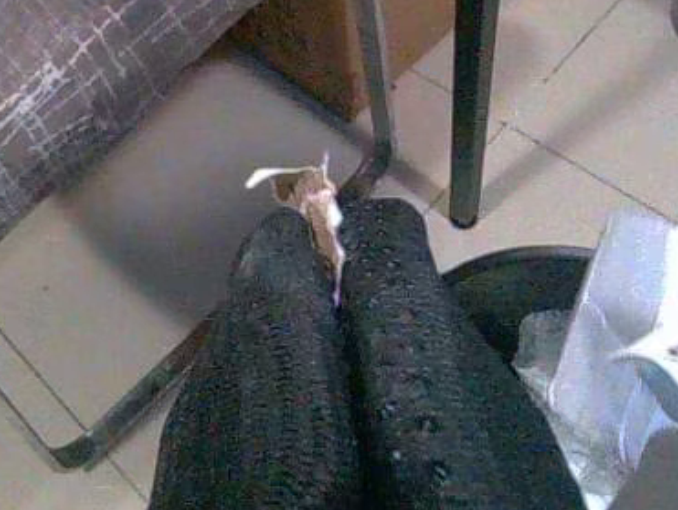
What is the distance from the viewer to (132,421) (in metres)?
0.74

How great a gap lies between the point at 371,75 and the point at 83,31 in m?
0.34

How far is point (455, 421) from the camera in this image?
0.06 metres

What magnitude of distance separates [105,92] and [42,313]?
1.464 ft

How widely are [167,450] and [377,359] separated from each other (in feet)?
0.07

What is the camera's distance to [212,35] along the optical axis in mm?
474

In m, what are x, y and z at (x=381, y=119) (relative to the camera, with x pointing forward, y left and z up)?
(0.774, -0.042, 0.141)

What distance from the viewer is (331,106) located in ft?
2.92

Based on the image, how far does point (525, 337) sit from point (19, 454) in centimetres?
51.2

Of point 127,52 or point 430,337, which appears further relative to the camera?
point 127,52

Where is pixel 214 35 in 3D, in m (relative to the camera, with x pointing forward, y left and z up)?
(0.477, 0.082, 0.145)

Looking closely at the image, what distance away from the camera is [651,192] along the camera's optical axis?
825 millimetres

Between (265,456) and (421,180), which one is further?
(421,180)

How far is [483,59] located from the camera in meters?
0.58

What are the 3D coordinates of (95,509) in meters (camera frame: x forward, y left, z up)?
(0.727, 0.238, -0.248)

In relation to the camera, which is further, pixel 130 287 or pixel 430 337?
pixel 130 287

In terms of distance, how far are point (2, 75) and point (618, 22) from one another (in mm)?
756

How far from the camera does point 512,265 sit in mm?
537

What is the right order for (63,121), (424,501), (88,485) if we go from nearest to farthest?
(424,501), (63,121), (88,485)

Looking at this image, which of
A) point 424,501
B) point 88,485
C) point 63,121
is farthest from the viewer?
point 88,485

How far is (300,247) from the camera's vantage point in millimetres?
86

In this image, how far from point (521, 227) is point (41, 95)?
54.7cm

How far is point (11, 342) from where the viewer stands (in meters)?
0.79
